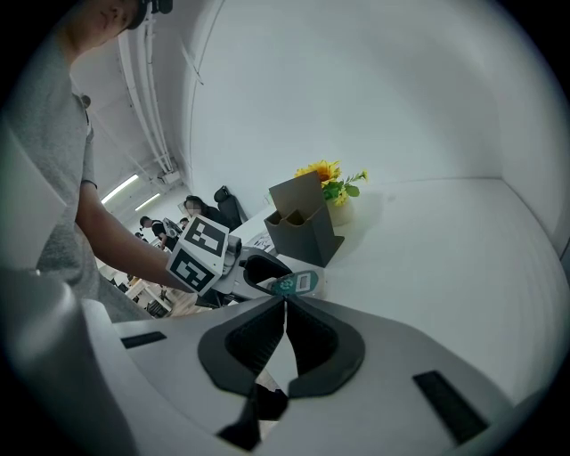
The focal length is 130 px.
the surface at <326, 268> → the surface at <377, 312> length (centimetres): 12
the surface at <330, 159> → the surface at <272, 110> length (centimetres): 39
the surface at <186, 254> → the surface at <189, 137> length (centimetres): 255
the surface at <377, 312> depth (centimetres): 14
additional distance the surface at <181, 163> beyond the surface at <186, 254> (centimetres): 299
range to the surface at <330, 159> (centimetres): 51
